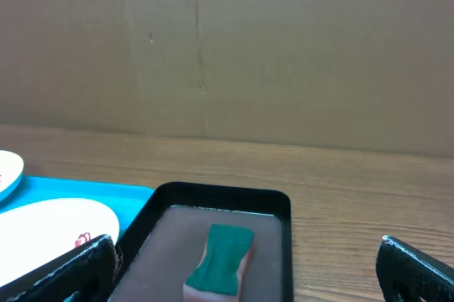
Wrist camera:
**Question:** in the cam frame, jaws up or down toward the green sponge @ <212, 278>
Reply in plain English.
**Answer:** The answer is down.

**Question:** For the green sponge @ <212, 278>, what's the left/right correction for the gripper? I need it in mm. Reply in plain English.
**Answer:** I'd say 32 millimetres left.

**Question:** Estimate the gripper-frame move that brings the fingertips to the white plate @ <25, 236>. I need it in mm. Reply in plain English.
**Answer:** Go 276 millimetres left, 168 millimetres down and 189 millimetres forward.

